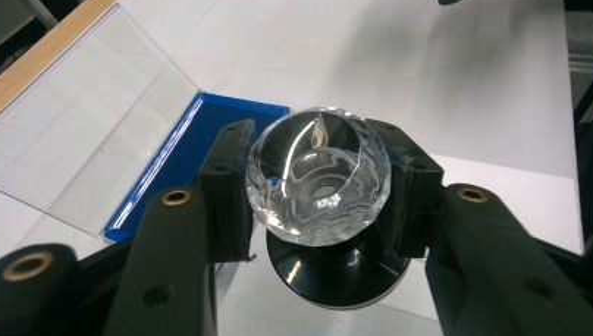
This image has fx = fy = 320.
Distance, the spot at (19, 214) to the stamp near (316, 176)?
As the crow flies, the spot at (19, 214) to the stamp near (316, 176) is 27.5 centimetres.
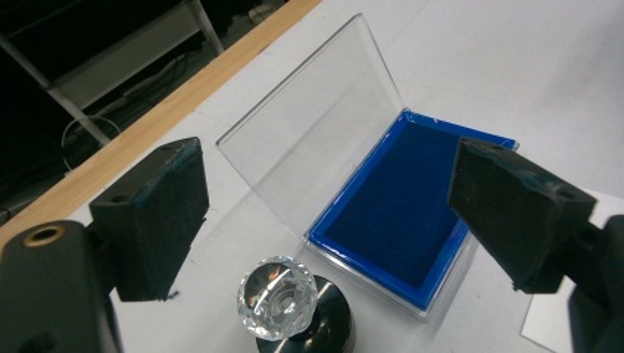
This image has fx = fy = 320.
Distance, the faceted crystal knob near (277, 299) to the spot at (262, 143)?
As the crow flies, the faceted crystal knob near (277, 299) to the spot at (262, 143) is 9.0 centimetres.
